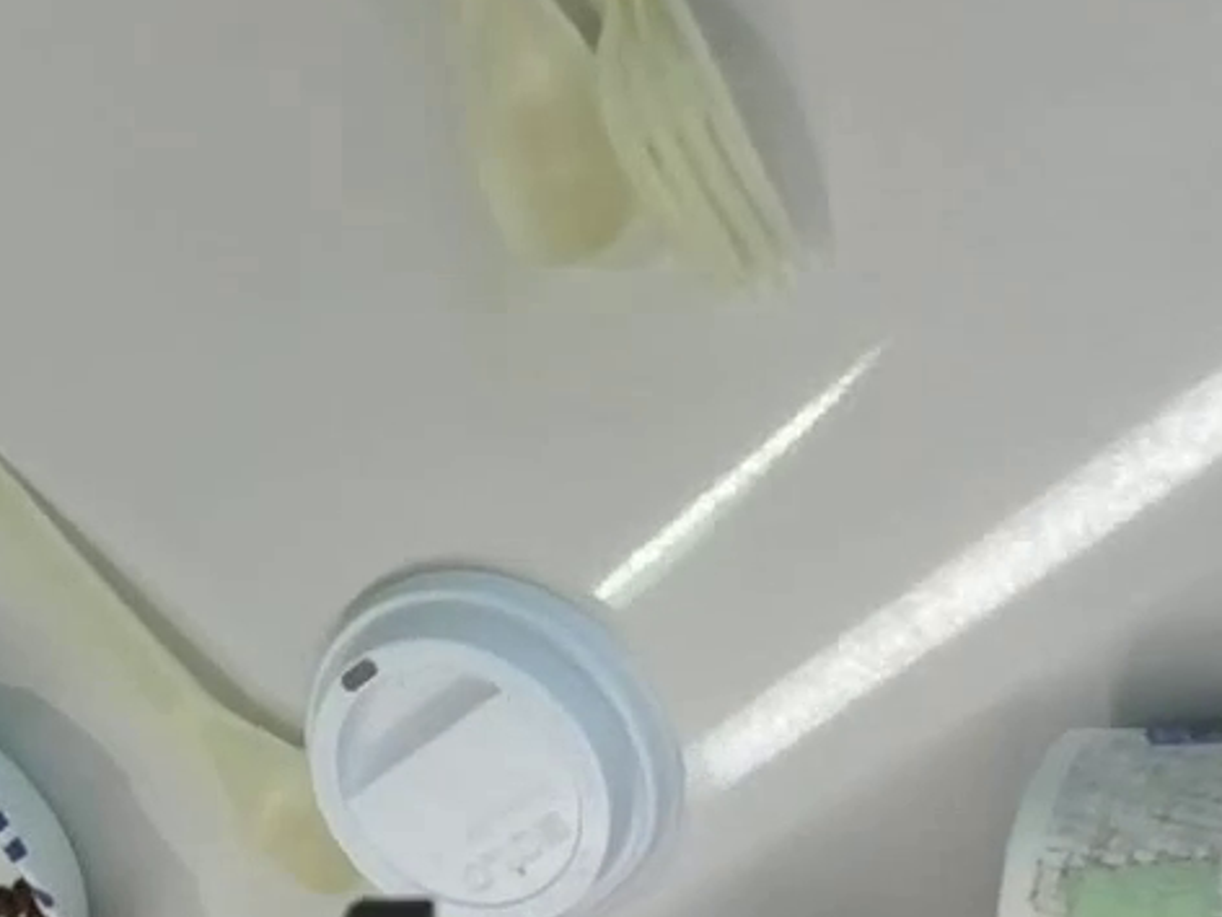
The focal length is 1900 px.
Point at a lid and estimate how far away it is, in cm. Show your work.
Position in the image: (493, 742)
Opposite edges: (389, 582), (576, 914)
Apparent size = sqrt((576 - 389)**2 + (914 - 582)**2) = 381 px
Real size ~ 8.7 cm
Depth = focal length * real size / apparent size = 1900 * 8.7 / 381 = 43.4 cm
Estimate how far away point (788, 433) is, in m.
0.379
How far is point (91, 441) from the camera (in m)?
0.460
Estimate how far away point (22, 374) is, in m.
0.458
